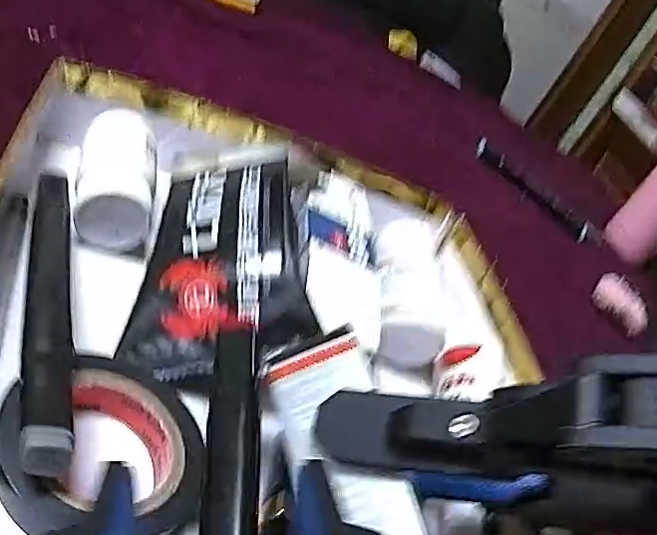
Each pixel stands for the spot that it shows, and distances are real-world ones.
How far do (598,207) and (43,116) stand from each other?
74.1cm

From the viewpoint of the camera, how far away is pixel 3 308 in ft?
0.580

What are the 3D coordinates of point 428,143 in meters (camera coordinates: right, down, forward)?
(0.092, -0.112, 0.543)

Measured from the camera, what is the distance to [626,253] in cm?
68.7

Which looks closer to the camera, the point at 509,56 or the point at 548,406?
the point at 548,406

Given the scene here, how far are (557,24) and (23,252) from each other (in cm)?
209.6

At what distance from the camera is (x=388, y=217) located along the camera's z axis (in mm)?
311

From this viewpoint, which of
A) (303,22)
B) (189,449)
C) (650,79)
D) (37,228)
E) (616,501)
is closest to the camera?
(616,501)

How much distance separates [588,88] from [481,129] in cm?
129.4

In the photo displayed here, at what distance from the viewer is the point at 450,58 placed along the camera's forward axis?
1657 mm

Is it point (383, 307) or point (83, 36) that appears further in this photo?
point (83, 36)

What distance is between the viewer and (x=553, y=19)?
187.4 centimetres

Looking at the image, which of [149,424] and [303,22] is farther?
[303,22]

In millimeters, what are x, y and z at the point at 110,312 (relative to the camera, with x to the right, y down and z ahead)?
(-76, 15, 203)

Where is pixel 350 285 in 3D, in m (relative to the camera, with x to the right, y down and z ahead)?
(0.009, 0.007, 0.239)

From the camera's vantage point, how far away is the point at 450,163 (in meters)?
0.538

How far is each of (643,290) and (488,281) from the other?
43.9 centimetres

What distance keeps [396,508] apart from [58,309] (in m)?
0.108

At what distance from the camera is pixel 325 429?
0.503ft

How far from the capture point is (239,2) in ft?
1.894

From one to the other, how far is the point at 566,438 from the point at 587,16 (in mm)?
2168

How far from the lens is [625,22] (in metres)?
1.622

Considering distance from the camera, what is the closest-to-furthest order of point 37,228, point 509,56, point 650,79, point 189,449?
1. point 189,449
2. point 37,228
3. point 650,79
4. point 509,56
